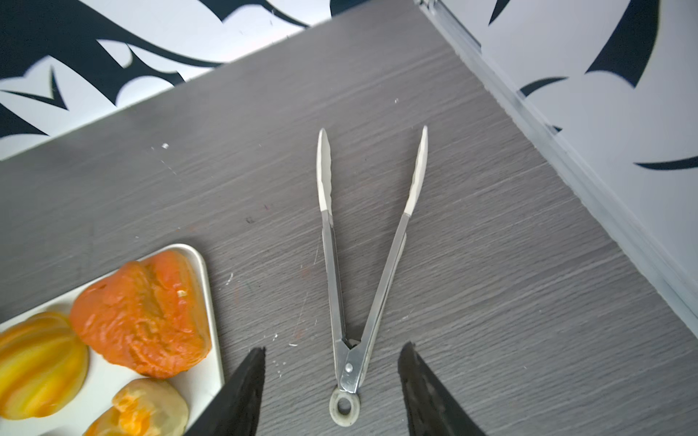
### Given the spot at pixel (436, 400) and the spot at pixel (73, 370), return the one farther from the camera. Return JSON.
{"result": "spot at pixel (73, 370)"}

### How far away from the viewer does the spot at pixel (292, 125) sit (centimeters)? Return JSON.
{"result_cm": 30.8}

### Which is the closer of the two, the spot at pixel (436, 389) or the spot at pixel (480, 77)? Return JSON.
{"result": "spot at pixel (436, 389)"}

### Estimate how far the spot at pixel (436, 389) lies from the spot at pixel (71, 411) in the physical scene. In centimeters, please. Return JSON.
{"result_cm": 33.3}

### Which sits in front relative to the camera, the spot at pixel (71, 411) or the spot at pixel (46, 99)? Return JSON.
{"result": "spot at pixel (71, 411)"}

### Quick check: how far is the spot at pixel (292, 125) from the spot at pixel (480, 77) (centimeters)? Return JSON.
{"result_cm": 23.0}

